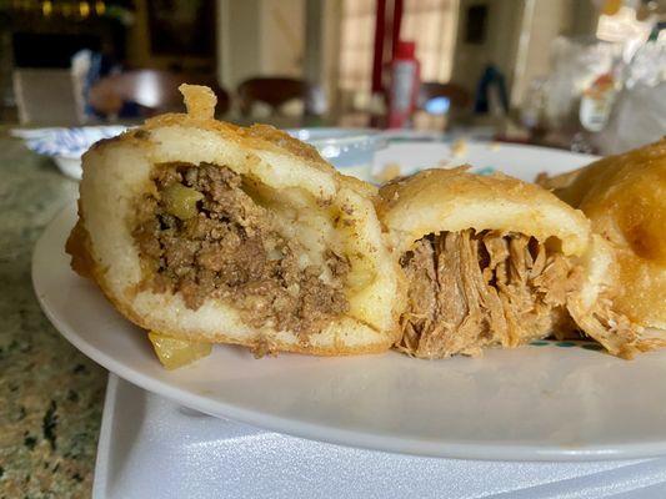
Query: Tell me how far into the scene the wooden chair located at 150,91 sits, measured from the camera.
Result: 2988 millimeters
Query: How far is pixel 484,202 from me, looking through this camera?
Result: 744 millimeters
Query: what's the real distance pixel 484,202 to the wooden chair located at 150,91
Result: 2419 millimeters
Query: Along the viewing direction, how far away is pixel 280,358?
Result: 718 millimeters
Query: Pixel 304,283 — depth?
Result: 738 millimeters
